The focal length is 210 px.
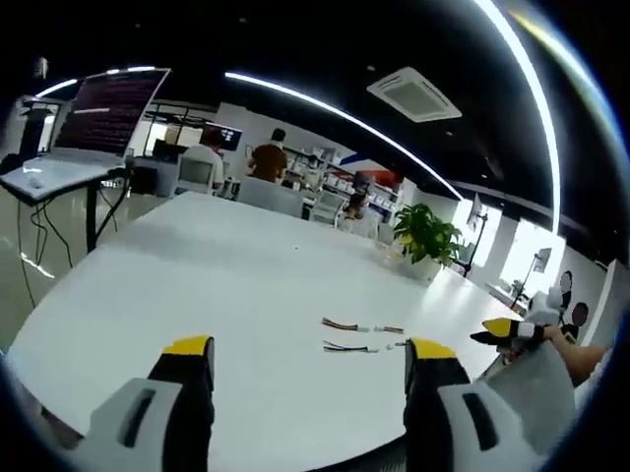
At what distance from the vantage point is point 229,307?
0.956ft

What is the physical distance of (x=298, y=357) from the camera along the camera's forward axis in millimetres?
245

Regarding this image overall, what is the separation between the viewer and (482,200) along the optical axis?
4.450 metres

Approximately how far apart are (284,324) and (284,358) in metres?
0.073

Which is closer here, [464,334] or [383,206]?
[464,334]

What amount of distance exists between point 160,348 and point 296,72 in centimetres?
415.6

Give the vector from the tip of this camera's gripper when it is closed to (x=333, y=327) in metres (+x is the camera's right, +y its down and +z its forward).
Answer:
(0.037, 0.092, 0.212)

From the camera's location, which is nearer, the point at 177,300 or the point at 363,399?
the point at 363,399

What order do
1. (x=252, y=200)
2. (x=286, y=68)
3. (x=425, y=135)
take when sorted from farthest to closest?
1. (x=425, y=135)
2. (x=286, y=68)
3. (x=252, y=200)

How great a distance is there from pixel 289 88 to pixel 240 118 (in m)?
2.126

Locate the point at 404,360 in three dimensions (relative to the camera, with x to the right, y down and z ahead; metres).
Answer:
(0.157, 0.200, 0.294)

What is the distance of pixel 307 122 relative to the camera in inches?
198.38

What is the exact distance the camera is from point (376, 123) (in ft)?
12.846

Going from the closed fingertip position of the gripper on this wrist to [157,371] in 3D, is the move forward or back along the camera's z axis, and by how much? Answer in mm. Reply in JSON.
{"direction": "back", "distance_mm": 69}

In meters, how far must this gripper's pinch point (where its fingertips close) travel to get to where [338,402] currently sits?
0.149

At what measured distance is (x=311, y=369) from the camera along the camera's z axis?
0.231m

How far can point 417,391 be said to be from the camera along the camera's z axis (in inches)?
2.35

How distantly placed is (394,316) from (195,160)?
229.2 centimetres

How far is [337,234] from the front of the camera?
1.229 meters

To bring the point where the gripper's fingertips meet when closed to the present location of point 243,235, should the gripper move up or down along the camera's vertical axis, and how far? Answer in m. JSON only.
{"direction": "up", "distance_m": 0.079}

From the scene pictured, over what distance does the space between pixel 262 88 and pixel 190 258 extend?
4.989 metres

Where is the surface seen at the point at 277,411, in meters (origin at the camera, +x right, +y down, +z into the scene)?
(-0.036, 0.167, 0.156)

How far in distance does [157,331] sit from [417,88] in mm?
2890

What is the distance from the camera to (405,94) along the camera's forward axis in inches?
78.39

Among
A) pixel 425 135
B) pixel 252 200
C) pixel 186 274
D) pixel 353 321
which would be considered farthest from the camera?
pixel 425 135

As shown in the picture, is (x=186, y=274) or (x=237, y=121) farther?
(x=237, y=121)

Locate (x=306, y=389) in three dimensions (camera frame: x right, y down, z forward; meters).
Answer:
(-0.007, 0.166, 0.196)
